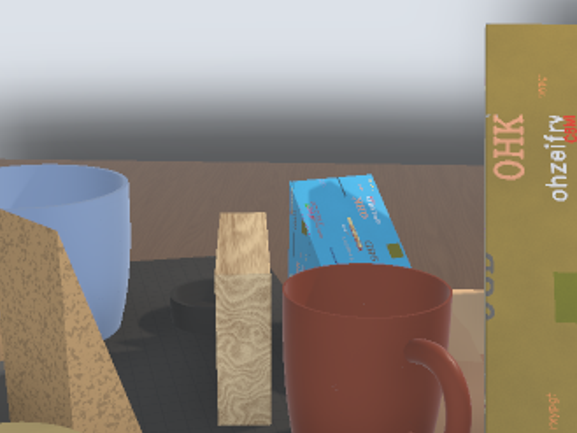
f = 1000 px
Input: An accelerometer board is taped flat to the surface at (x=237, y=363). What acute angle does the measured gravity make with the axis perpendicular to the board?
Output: 90°
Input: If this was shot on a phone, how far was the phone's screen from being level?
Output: 75°
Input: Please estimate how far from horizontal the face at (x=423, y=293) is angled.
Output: 90°
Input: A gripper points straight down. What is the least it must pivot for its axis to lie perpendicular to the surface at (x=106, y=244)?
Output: 88°
